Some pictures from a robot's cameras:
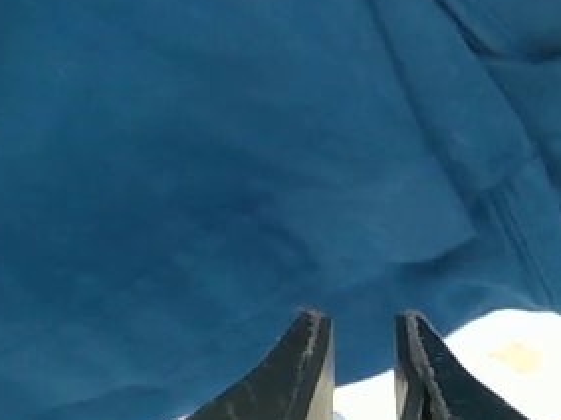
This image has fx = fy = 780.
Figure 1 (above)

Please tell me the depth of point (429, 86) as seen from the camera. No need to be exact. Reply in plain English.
Close to 8 inches.
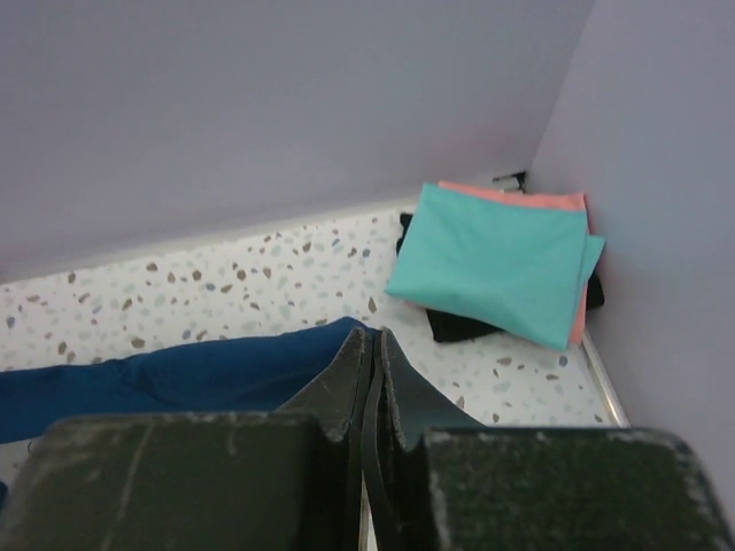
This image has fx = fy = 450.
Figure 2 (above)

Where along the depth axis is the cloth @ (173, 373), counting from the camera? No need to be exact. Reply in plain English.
That's 23 inches.
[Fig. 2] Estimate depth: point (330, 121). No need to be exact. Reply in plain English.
Somewhere near 24 inches.
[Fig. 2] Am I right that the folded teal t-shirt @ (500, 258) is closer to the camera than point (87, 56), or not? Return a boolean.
false
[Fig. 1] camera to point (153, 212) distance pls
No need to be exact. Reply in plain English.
Looks like 8 inches.
